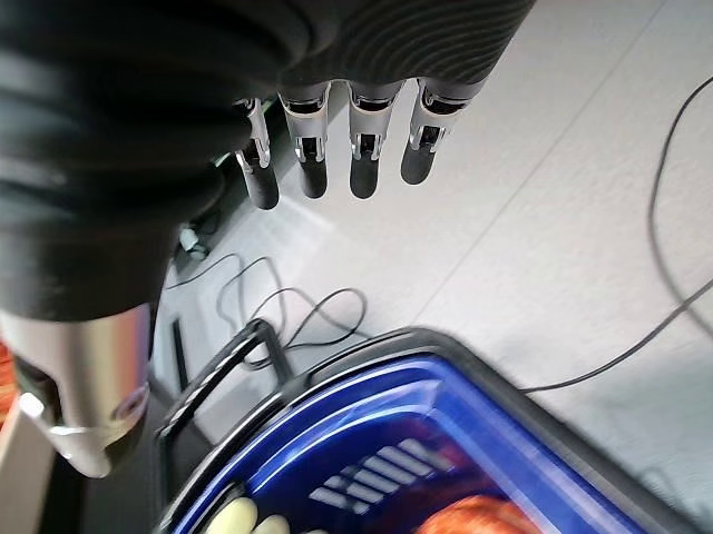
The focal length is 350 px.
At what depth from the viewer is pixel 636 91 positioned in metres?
0.594

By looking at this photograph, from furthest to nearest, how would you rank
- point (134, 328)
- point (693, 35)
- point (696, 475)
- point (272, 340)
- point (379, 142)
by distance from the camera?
point (693, 35)
point (696, 475)
point (272, 340)
point (379, 142)
point (134, 328)

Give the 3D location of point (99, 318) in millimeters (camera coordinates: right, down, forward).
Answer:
(-42, 6, 61)

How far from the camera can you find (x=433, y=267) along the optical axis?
0.680 metres

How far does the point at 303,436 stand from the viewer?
25.0cm

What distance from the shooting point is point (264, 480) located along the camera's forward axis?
0.247 meters

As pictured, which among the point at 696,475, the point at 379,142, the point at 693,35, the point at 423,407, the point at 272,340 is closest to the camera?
the point at 379,142

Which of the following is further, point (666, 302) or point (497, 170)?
point (497, 170)

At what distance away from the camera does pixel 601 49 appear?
0.682 metres

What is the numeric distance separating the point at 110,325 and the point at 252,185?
11.6cm

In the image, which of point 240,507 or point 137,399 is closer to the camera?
point 137,399

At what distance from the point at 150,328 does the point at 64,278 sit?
23 millimetres

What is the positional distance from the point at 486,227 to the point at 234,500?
1.957 ft

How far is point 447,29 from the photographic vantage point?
0.070 meters

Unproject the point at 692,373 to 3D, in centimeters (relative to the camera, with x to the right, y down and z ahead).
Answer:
(40.3, 10.4, 39.1)

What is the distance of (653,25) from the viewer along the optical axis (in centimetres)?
63.2

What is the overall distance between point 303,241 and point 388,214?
29.1cm

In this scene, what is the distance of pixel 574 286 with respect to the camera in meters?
0.521

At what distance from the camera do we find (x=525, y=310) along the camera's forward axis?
544 mm

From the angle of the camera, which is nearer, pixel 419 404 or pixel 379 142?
pixel 379 142

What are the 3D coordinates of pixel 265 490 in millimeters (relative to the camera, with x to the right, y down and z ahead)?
(-51, 147, 247)

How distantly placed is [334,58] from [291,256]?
37.64 inches

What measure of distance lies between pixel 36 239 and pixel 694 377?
1.872 feet
